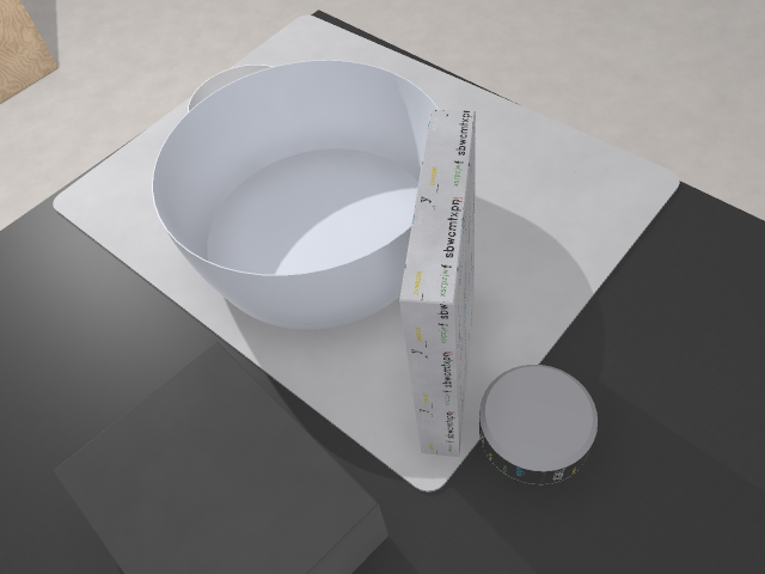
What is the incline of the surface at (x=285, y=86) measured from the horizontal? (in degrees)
85°
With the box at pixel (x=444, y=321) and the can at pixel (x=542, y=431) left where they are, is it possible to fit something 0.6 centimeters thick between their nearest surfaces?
yes
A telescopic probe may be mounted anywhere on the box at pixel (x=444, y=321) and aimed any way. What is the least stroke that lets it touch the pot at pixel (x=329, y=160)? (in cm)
0.8 centimeters
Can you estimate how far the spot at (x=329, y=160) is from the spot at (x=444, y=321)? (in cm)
38.4 centimeters
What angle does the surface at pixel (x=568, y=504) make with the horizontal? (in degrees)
0°
